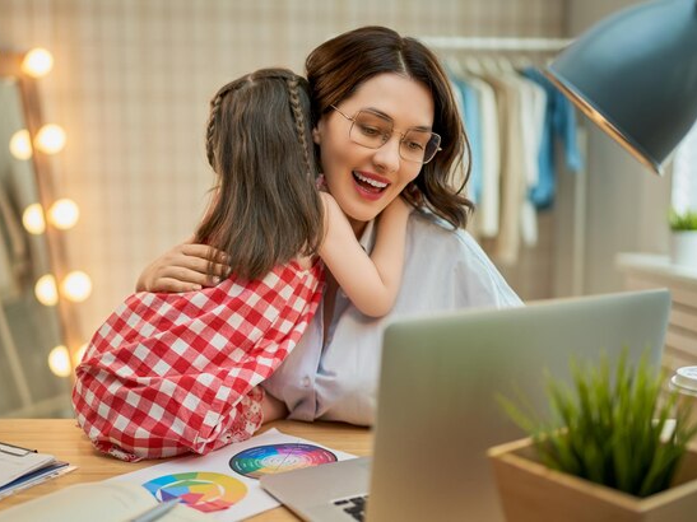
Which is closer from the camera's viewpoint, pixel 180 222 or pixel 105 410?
pixel 105 410

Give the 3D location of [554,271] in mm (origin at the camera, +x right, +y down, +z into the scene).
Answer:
(995, 52, 4057)

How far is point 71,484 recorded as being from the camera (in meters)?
1.11

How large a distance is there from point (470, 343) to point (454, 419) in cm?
8

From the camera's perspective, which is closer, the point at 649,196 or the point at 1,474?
the point at 1,474

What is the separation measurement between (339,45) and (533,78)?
2317 millimetres

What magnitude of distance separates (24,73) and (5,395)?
1.32 meters

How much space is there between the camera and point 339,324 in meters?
1.45

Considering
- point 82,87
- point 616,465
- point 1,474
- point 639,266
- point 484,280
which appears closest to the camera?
point 616,465

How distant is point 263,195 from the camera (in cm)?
132

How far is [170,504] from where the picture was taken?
0.96m

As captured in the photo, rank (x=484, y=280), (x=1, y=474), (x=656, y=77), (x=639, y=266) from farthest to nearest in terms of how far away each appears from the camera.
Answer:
(x=639, y=266), (x=484, y=280), (x=1, y=474), (x=656, y=77)

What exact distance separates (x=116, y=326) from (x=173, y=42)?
2.63 meters

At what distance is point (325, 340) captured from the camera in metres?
1.47

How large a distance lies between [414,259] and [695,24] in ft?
2.42

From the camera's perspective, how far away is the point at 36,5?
11.7 feet

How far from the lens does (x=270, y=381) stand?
140 cm

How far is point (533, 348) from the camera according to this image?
82cm

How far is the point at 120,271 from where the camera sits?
3718 millimetres

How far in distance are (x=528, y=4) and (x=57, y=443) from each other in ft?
10.9

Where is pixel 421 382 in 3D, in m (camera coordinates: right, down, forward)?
(0.06, 0.11, 0.75)

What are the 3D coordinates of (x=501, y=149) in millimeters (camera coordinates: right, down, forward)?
(642, -468, 3540)

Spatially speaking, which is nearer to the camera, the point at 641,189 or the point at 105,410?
the point at 105,410
